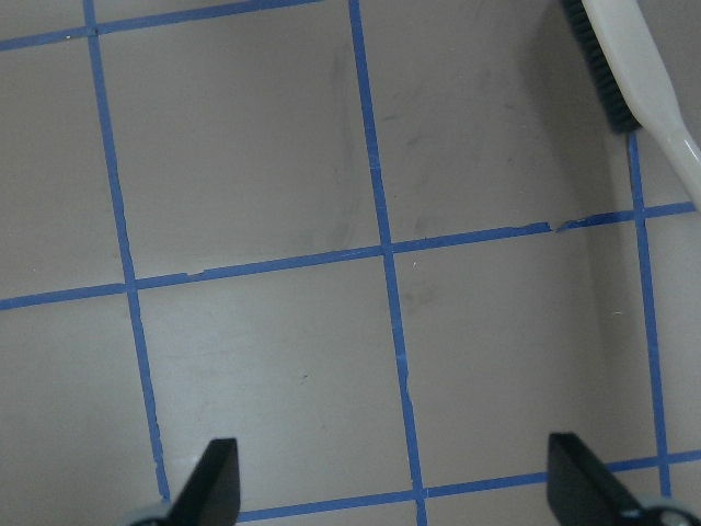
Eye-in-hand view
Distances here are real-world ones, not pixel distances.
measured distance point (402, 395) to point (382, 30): 0.343 metres.
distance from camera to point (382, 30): 0.466 metres.
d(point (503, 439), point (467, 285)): 0.155 metres.
